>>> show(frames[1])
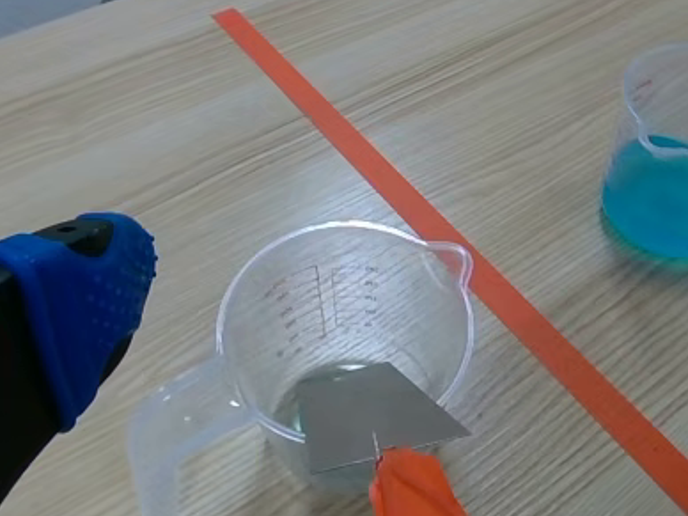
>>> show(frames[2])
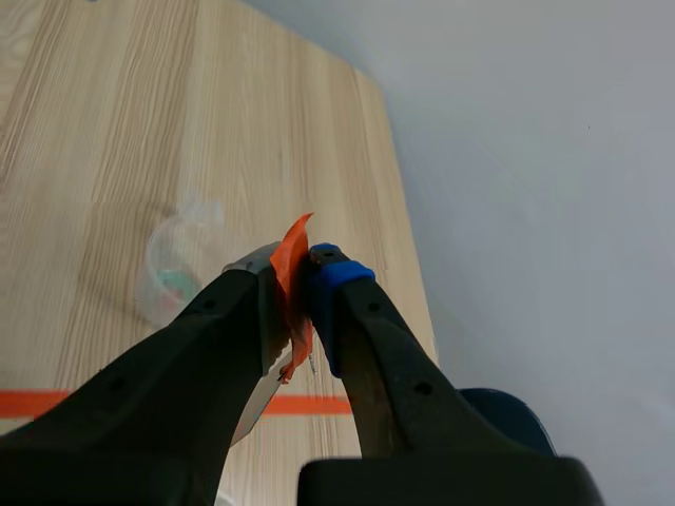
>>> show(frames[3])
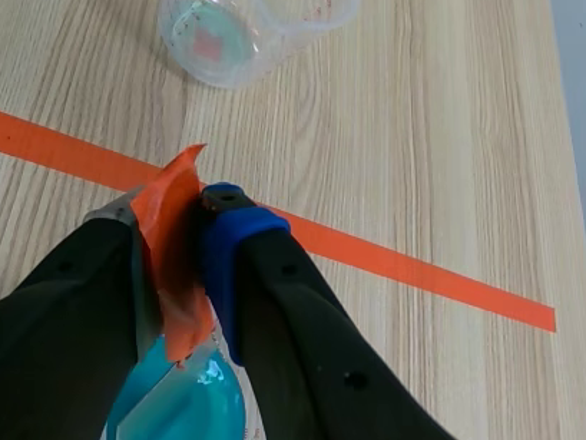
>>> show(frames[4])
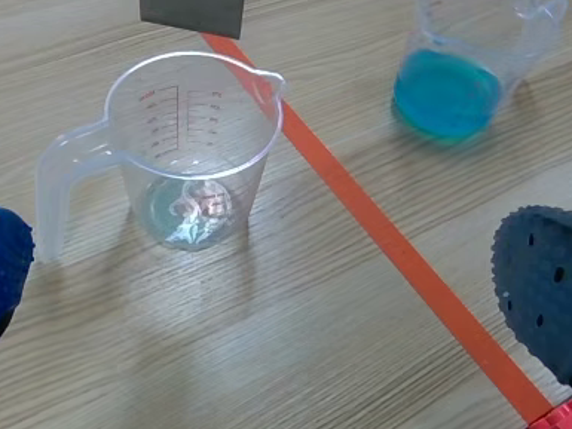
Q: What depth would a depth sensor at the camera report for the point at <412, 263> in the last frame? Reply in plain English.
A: Its depth is about 37.5 centimeters.
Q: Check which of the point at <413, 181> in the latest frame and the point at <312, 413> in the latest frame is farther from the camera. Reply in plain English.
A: The point at <413, 181> in the latest frame, it's more distant.
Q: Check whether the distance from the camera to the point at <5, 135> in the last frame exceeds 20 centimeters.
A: yes
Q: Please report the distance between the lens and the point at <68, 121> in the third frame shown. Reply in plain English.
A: It's roughly 27.2 centimeters from the lens.
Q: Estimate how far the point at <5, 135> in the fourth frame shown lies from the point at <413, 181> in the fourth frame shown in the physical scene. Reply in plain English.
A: I get 28.3 centimeters.
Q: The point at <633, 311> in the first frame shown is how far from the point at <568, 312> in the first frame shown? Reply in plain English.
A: Estimated: 3.5 centimeters.
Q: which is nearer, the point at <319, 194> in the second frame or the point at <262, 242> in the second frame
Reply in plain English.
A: That's the point at <262, 242> in the second frame.
